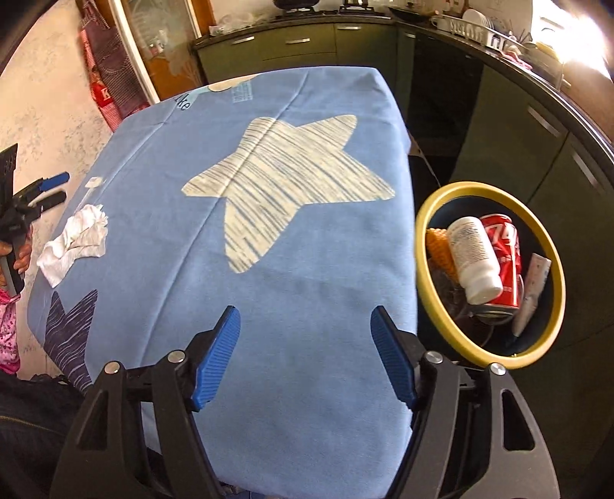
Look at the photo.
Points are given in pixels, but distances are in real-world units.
The distance of point 344,213 from point 440,71 is about 1061 mm.
The distance between the lens and point 328,228 is 177 mm.
From the lens, point 335,130 is about 245 mm away.
Point 228,156 sits 243 mm from the camera.
Looking through the camera, point 344,213 is about 182 mm away.
